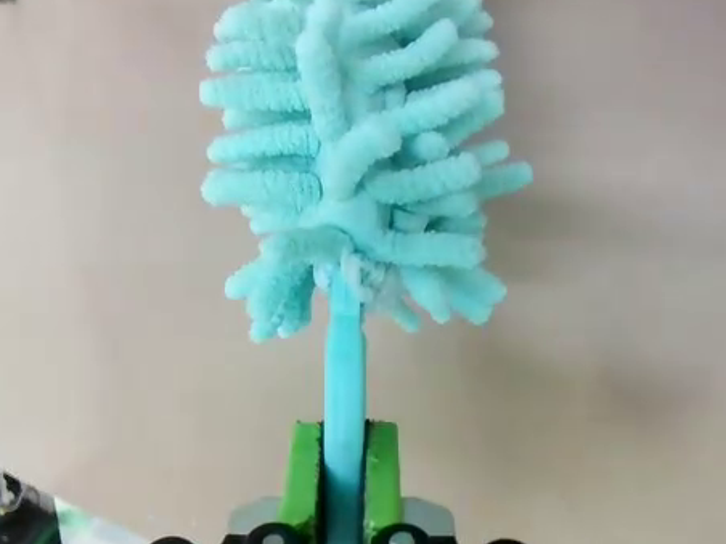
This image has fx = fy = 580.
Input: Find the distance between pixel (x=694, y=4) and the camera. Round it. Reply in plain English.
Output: In this image, the depth of pixel (x=694, y=4) is roughly 8 in.
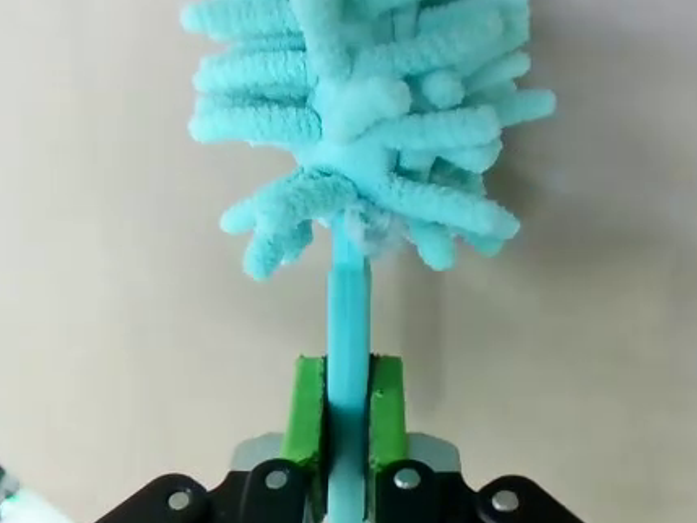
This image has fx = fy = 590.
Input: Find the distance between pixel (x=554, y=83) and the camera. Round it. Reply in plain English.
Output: In this image, the depth of pixel (x=554, y=83) is roughly 7 in.
